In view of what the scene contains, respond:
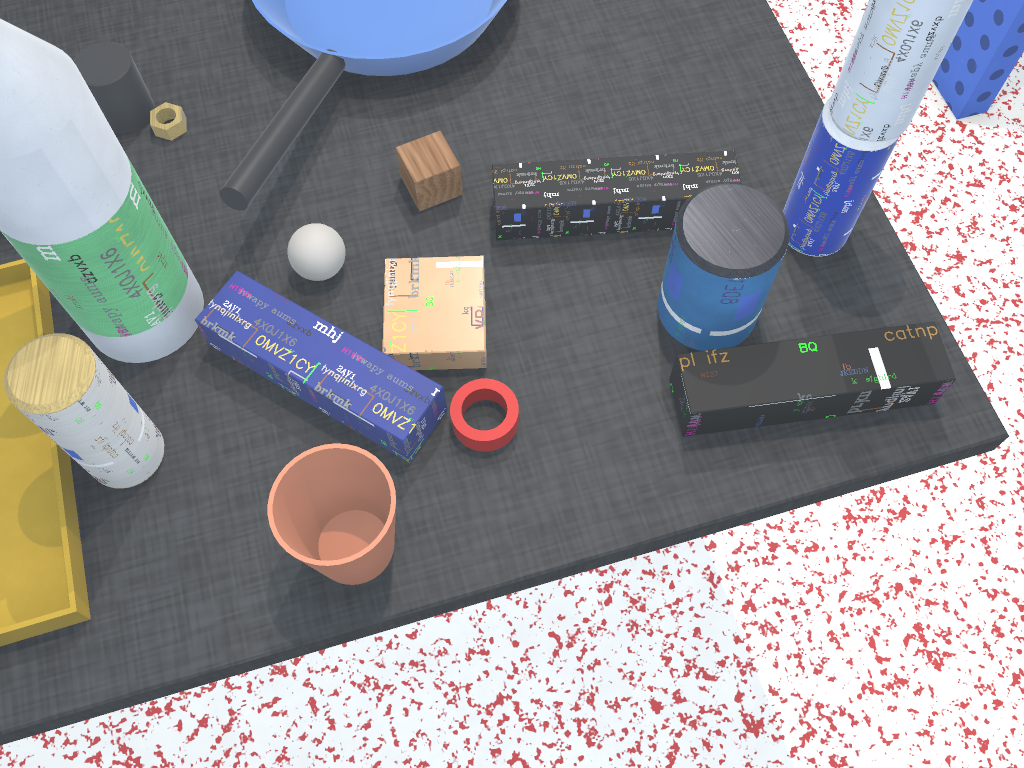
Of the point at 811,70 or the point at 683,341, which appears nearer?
the point at 683,341

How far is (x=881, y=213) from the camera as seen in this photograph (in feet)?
2.585

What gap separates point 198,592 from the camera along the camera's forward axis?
664mm

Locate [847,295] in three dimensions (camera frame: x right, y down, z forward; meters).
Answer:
(0.253, -0.067, 0.756)

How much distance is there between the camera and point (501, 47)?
0.868 m

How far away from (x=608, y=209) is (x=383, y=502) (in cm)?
28.0

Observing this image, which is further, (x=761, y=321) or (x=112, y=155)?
(x=761, y=321)

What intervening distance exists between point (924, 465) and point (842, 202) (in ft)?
0.638

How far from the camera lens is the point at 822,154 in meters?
0.678

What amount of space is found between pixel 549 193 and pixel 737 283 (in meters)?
0.175

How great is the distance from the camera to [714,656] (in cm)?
137.3

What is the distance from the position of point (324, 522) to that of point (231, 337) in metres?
0.146

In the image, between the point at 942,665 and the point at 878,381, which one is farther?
the point at 942,665

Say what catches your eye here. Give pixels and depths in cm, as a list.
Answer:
- ball [316, 252]: 73.3 cm
- box [809, 378]: 68.1 cm

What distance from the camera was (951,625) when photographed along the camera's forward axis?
1387 mm

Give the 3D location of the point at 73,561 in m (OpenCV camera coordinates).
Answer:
(-0.286, 0.116, 0.656)

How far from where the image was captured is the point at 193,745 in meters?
1.332

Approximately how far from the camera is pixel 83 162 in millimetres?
565
